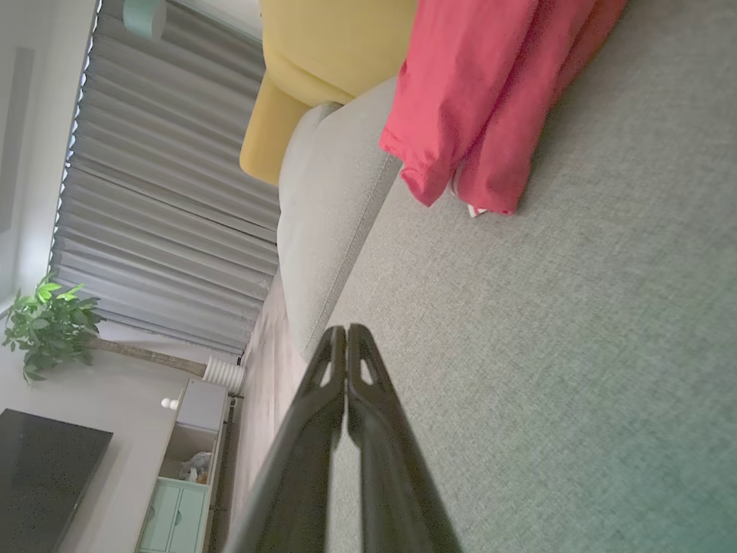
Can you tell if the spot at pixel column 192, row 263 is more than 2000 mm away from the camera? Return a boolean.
True
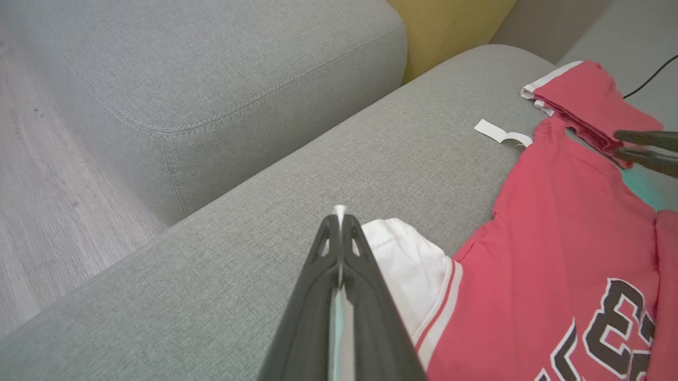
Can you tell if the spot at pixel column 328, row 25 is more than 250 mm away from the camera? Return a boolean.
True
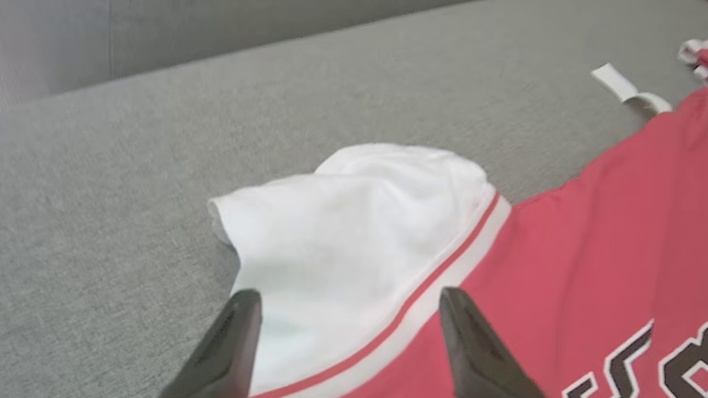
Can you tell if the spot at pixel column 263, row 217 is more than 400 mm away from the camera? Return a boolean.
False
